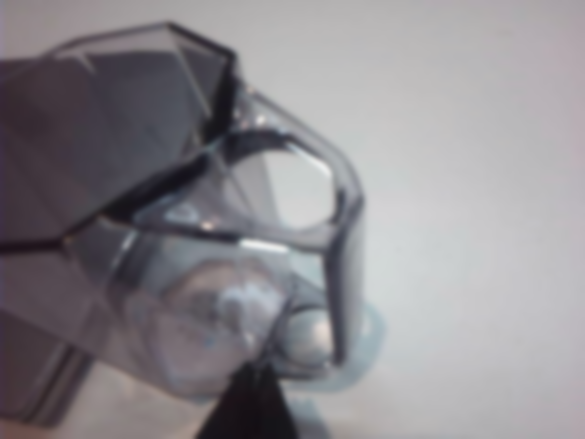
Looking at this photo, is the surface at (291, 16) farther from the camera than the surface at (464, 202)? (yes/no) yes
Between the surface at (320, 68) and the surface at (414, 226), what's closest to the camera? surface at (414, 226)
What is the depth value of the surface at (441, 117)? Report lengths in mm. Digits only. 225
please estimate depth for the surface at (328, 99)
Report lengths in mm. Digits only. 255
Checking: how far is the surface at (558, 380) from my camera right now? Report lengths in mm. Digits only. 136
